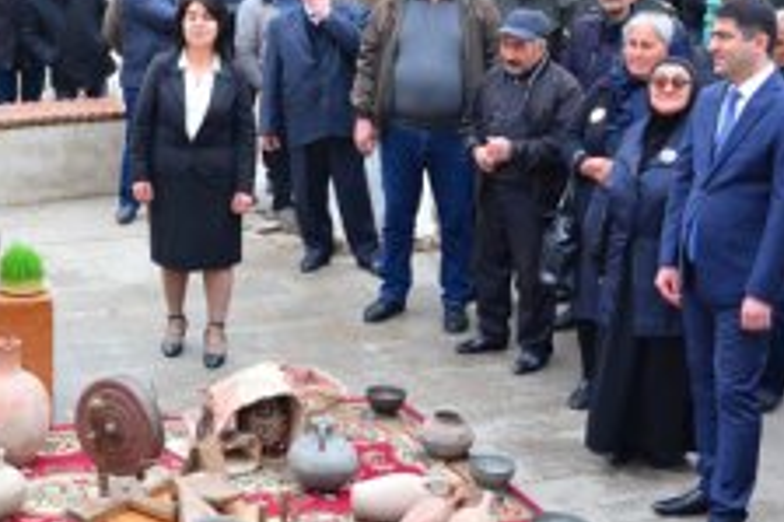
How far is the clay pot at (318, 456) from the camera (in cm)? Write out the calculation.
Edge pixels: (323, 419), (323, 493)
Actual size ≈ 29.1 cm
Size in pixels = 493 - 419 = 74 px
Focal length ≈ 1670 px
Distance from the camera = focal length · actual size / size in pixels = 1670 · 29.1 / 74 = 656.7 cm
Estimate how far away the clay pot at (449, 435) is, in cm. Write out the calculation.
Edge pixels: (417, 436), (474, 436)
Actual size ≈ 24.0 cm
Size in pixels = 474 - 417 = 57 px
Distance from the camera = focal length · actual size / size in pixels = 1670 · 24.0 / 57 = 703.2 cm
